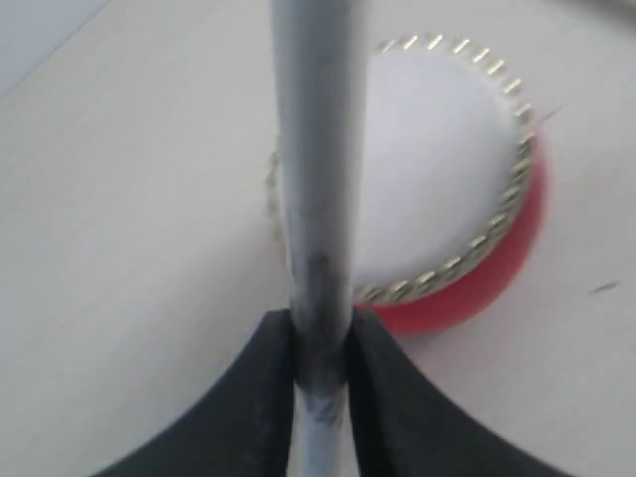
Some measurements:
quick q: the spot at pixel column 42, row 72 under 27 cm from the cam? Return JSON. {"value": false}
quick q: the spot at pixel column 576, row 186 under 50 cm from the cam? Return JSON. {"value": true}
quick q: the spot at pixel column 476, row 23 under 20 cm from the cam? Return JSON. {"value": false}
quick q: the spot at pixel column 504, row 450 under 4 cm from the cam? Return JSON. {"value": false}
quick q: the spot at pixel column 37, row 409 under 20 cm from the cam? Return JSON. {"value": false}
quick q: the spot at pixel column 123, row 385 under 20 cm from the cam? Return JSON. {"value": false}
